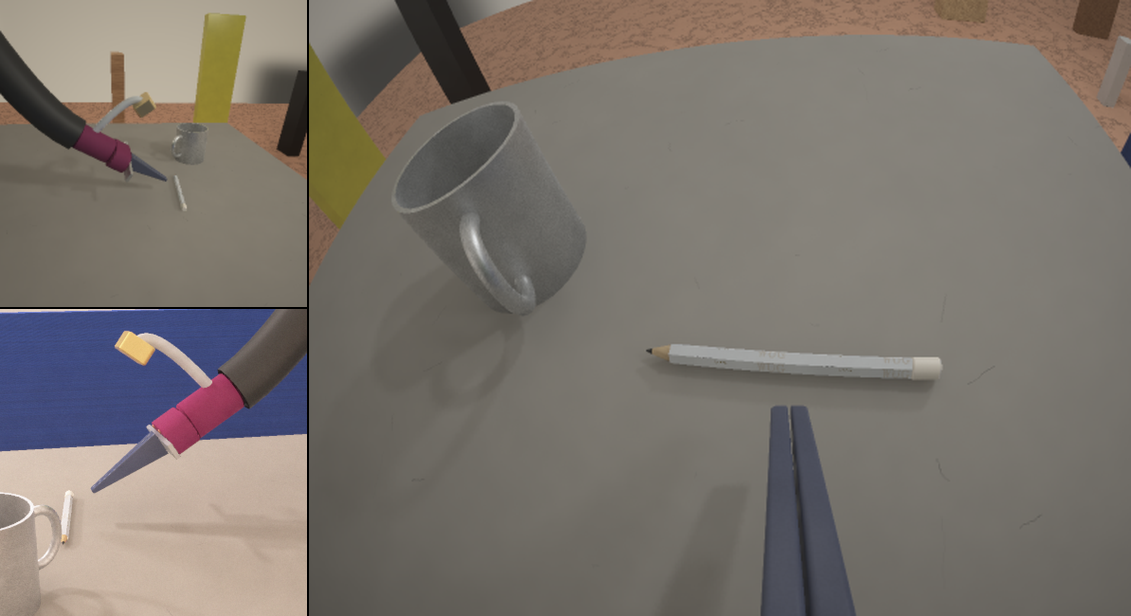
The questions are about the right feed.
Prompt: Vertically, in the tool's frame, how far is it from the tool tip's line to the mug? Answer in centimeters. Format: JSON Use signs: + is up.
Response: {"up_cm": 6.8}

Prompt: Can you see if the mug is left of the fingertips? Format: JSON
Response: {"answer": true}

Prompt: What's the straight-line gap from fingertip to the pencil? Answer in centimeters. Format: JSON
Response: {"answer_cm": 4.0}

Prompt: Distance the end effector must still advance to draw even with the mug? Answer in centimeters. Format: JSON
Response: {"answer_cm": 5.9}

